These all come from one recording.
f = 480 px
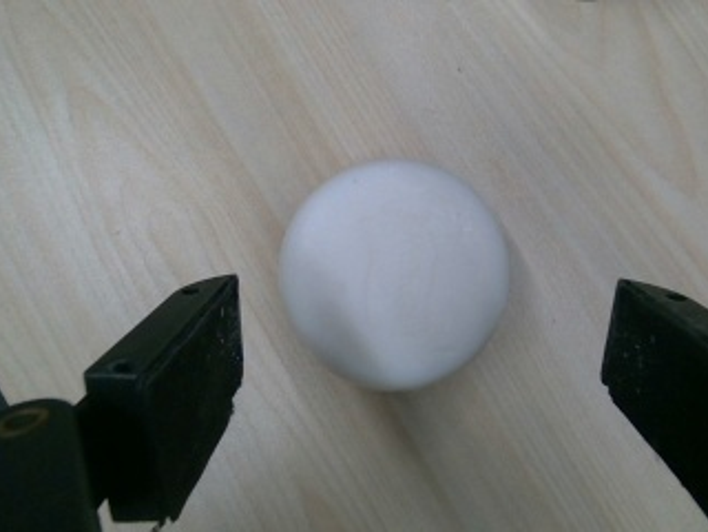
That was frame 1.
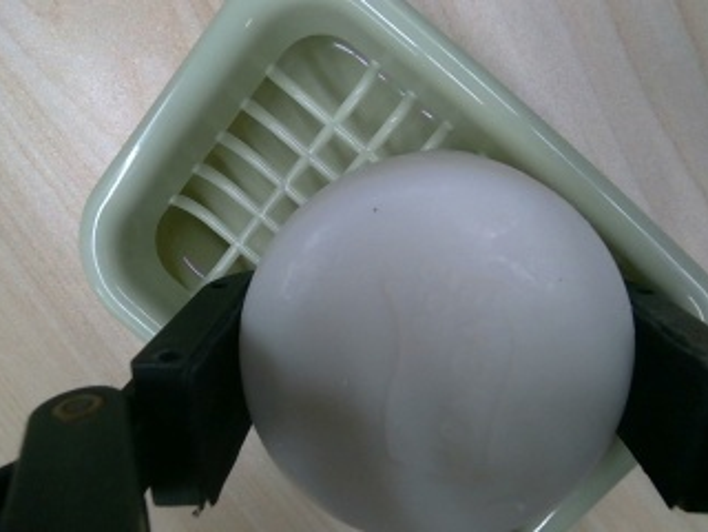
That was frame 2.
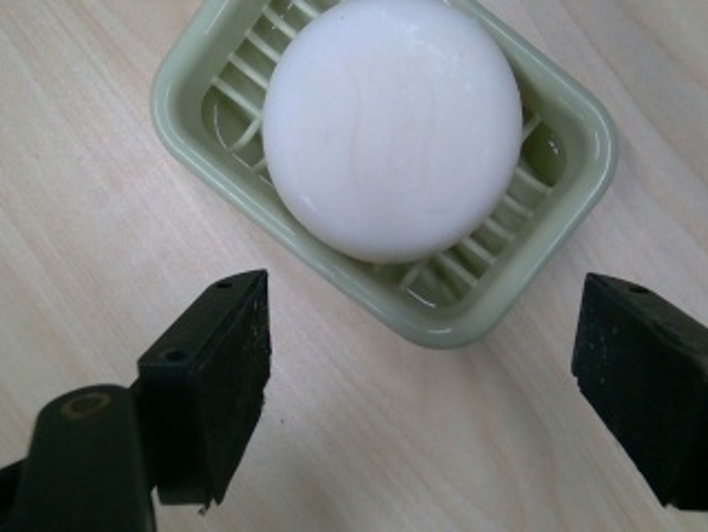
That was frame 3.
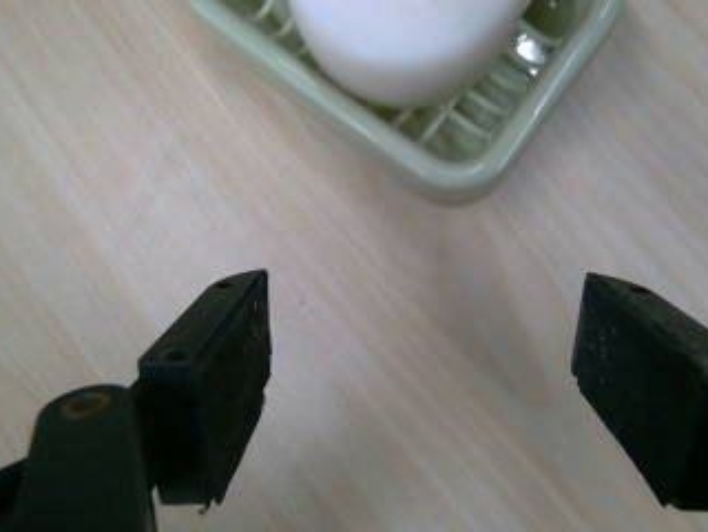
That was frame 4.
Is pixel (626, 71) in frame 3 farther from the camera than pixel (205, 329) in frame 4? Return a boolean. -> true
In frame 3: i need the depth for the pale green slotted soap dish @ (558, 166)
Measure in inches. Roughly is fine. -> 6 inches
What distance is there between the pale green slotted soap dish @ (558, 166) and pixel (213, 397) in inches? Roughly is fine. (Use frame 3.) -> 5 inches
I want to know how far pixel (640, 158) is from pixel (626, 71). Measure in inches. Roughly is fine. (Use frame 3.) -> 1 inch
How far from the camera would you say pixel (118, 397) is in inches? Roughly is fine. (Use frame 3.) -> 3 inches
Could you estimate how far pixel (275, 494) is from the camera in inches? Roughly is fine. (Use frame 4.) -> 7 inches
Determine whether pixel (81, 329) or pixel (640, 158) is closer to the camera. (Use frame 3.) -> pixel (640, 158)
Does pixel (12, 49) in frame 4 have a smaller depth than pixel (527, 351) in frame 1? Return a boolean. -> false
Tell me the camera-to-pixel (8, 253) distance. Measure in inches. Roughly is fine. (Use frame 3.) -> 7 inches
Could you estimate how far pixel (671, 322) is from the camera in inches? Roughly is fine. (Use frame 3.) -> 3 inches
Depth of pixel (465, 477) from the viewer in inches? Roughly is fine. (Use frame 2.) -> 3 inches
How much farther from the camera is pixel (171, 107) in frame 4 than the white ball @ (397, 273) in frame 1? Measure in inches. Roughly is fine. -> 2 inches
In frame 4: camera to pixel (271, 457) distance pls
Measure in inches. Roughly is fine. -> 7 inches
